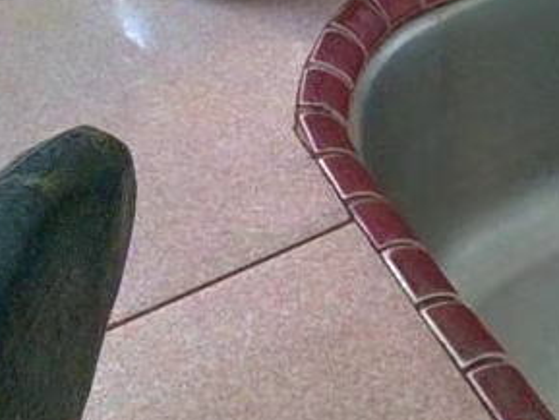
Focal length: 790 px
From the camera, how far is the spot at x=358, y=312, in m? 0.192 m from the camera.
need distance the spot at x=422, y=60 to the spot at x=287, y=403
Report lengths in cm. That's roughly 15.9 cm.
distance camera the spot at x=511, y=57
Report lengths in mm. The camera is 313 mm from the spot at x=511, y=57.
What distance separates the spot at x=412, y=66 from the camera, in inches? Depth: 11.4 in.
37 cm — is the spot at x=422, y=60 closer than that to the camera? Yep.
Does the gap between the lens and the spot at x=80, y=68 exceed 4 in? Yep.
